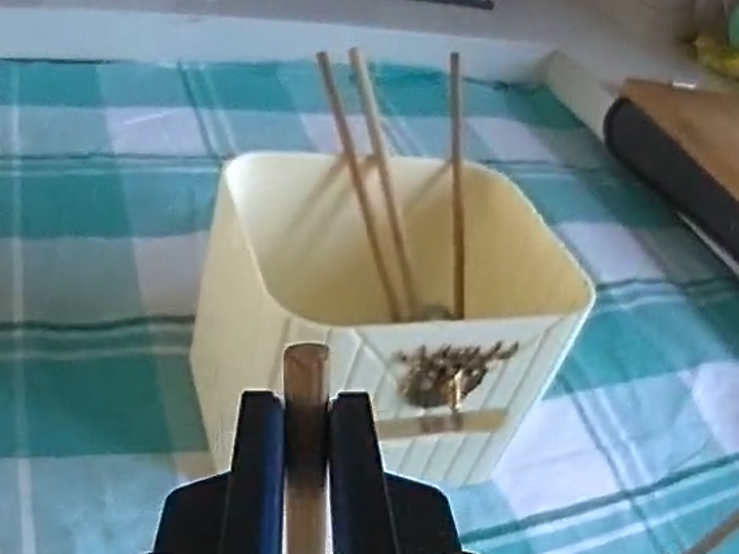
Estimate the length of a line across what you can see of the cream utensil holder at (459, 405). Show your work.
Physical size ≈ 17.8 cm
Edge pixels: (199, 298), (575, 336)
Size in the image = √((575 - 199)² + (336 - 298)²) = 378 px
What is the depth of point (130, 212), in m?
0.536
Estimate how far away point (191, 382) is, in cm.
42.7
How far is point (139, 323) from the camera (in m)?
0.454
